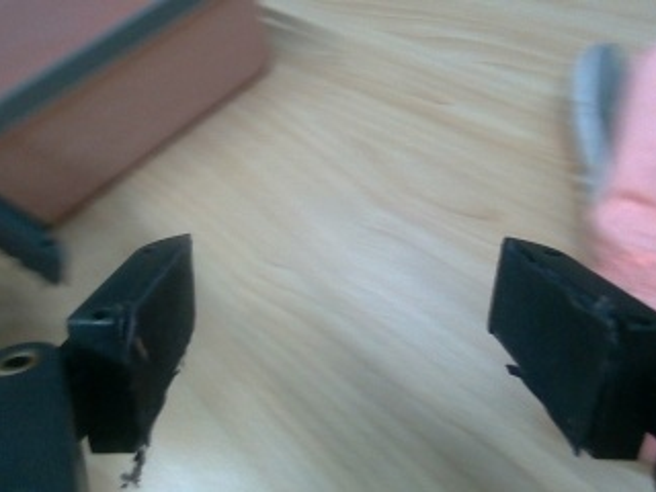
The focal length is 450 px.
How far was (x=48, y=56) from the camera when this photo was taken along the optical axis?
14.87 inches

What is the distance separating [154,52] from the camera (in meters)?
0.264

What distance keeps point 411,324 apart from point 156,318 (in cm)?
15.2

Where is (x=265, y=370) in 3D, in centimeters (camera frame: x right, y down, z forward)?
(-2.9, 5.8, 20.6)

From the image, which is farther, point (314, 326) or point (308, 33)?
point (308, 33)

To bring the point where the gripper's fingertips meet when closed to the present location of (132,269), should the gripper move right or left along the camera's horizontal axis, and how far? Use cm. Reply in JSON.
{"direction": "left", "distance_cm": 3.7}

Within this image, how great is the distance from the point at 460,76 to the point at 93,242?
10.30 inches

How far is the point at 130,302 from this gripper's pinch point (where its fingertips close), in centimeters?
5.6

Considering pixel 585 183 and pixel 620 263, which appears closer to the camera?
pixel 620 263

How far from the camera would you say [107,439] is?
0.223ft

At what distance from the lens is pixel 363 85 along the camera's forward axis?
0.314m

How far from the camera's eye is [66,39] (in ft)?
1.251

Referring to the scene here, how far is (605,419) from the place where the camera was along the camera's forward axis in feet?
0.239

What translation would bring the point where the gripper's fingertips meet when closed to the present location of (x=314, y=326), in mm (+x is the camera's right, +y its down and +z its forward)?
(-8, 31, 102)

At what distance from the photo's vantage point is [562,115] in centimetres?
26.9

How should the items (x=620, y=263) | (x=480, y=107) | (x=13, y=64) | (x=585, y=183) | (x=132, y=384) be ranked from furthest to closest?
(x=13, y=64)
(x=480, y=107)
(x=585, y=183)
(x=620, y=263)
(x=132, y=384)

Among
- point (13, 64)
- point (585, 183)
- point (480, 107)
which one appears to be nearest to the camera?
point (585, 183)

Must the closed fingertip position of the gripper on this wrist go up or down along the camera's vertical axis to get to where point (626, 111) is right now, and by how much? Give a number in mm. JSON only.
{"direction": "up", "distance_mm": 66}

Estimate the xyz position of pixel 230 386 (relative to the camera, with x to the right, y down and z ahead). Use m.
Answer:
(-0.045, 0.065, 0.203)

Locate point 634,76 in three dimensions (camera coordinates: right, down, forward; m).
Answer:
(0.132, -0.073, 0.201)

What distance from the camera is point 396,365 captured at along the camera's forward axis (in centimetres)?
19.8

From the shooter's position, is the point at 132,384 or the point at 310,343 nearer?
the point at 132,384

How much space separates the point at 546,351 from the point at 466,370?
11.4cm

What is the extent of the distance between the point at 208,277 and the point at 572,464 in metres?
0.182

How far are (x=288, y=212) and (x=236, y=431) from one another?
12.2 cm

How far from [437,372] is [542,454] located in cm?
4.7

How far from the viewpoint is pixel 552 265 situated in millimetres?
88
